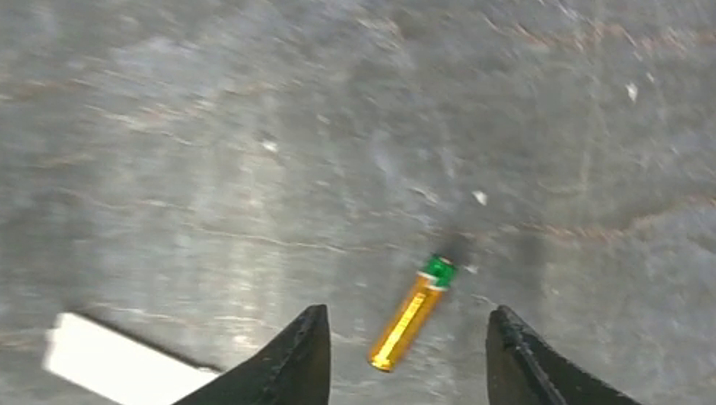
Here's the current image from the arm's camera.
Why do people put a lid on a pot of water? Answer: A lid traps heat, so the water boils faster.
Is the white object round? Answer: No, the white object has straight edges and looks rectangular.
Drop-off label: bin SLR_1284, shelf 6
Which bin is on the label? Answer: Bin SLR_1284
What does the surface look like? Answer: Grey and rough, with cracks
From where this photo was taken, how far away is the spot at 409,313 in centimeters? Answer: ~20.3 cm.
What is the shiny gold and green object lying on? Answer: It is lying on a grey, cracked surface.
